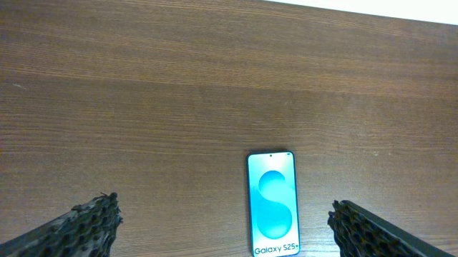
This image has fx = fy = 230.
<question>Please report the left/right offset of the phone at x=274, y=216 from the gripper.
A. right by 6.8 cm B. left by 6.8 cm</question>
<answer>A. right by 6.8 cm</answer>
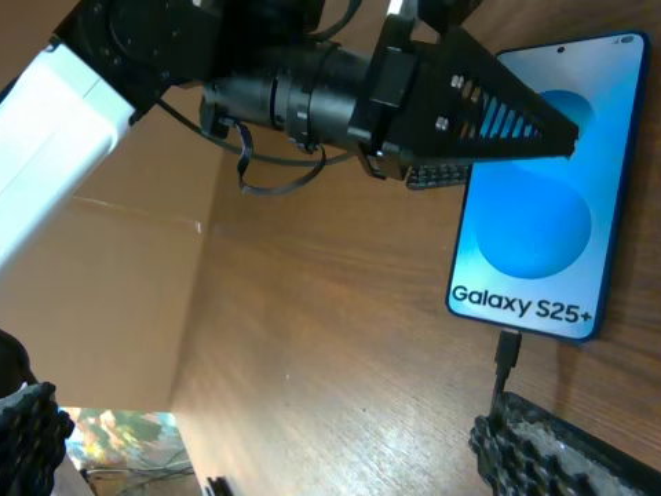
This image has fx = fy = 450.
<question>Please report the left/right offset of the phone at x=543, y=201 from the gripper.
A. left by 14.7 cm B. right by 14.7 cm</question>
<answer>B. right by 14.7 cm</answer>
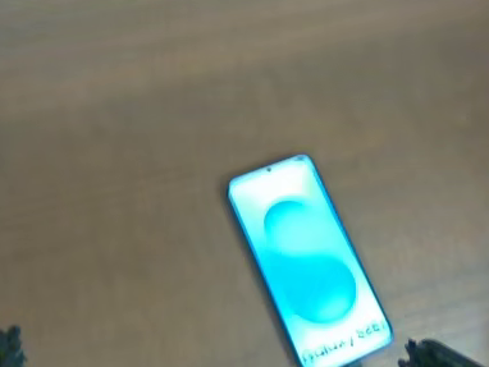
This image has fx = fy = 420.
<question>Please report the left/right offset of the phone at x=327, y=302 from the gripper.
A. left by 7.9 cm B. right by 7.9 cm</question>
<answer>B. right by 7.9 cm</answer>
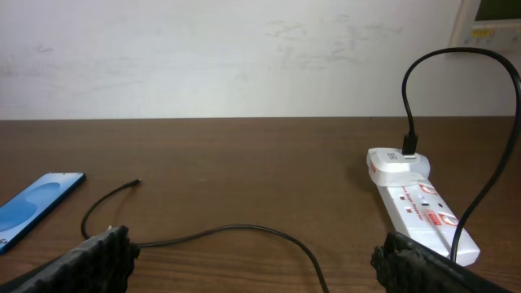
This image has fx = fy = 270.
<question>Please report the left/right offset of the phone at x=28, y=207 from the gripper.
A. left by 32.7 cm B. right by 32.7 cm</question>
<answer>A. left by 32.7 cm</answer>
